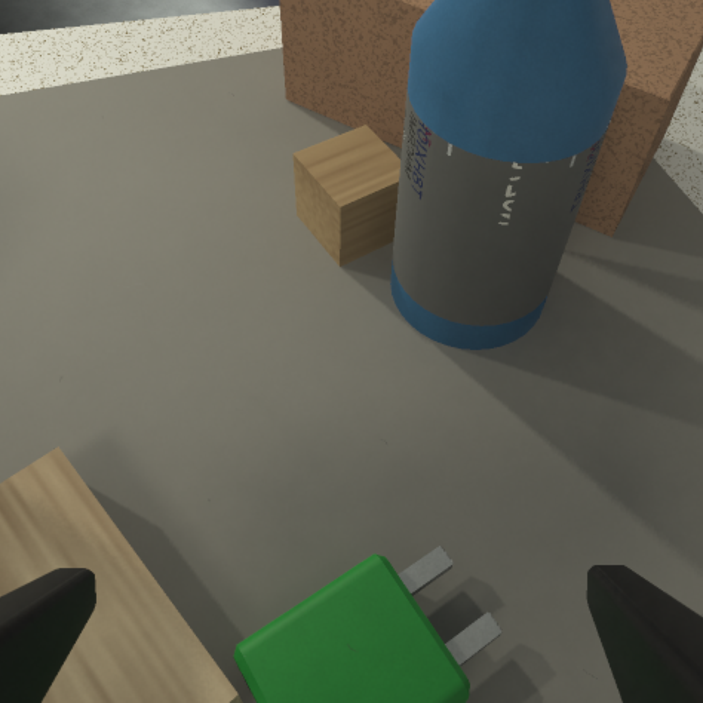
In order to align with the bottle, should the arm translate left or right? Right.
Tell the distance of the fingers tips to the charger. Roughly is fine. Approx. 7 cm.
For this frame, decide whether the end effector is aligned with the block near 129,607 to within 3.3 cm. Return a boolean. False
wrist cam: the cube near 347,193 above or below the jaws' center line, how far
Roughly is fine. Up 7 cm.
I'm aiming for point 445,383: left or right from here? Right.
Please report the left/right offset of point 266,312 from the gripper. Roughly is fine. Left 4 cm.
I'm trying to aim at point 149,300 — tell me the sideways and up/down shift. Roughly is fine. Left 8 cm, then up 3 cm.
